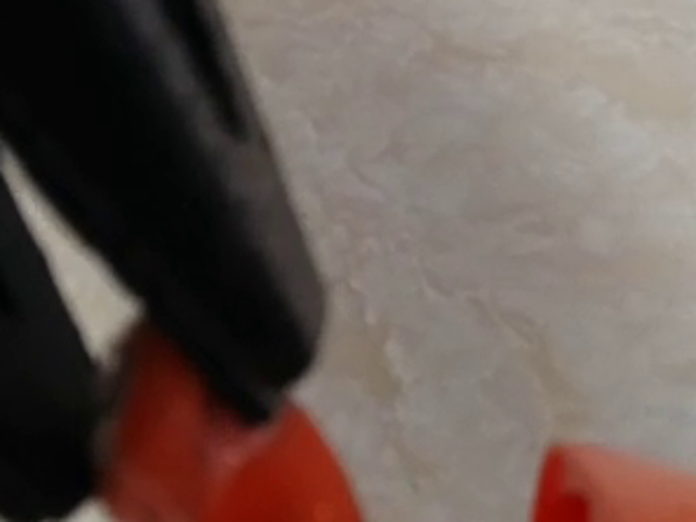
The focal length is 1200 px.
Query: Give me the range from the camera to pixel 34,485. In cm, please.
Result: Roughly 7.7 cm from the viewpoint.
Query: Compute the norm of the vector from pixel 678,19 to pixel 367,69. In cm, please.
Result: Straight line: 15.1 cm.
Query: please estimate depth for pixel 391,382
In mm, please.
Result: Roughly 341 mm.
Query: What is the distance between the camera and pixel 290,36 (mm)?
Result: Roughly 475 mm.
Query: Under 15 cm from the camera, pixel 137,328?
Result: yep
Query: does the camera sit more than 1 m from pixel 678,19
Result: nope
